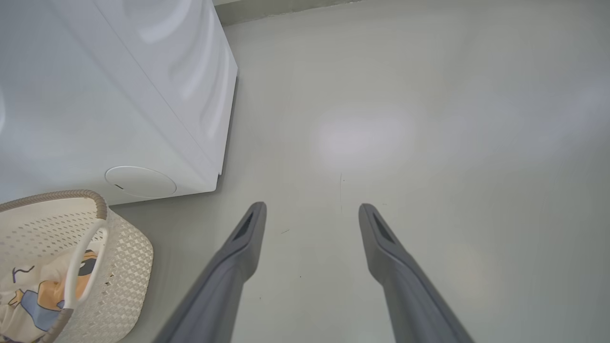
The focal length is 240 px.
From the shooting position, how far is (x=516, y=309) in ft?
0.921

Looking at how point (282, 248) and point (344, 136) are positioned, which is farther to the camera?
point (344, 136)

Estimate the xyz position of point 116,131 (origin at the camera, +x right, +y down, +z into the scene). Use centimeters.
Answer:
(-23.4, -4.8, 28.7)

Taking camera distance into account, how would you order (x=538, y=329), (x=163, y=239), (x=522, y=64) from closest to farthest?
(x=538, y=329), (x=163, y=239), (x=522, y=64)

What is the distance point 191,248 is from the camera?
0.393 meters

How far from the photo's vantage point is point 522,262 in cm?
30.6

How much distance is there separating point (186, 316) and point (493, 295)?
1.273 ft

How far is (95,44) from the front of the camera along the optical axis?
21.1 centimetres

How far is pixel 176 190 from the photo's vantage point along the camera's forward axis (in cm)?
42.0

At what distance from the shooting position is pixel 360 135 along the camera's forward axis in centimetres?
46.9

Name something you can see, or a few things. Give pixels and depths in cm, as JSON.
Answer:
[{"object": "white washing machine", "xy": [119, 95], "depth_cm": 24.6}, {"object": "round cover", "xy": [140, 181], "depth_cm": 38.6}]

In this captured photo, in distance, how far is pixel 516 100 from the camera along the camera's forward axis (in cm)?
45.2

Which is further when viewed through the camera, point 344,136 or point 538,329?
point 344,136

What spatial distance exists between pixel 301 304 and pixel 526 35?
2.670ft

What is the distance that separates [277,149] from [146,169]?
0.230 meters

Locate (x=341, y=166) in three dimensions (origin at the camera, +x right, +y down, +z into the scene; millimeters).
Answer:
(71, -5, 434)

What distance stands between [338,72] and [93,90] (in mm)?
496

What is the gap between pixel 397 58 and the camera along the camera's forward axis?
1.924 feet
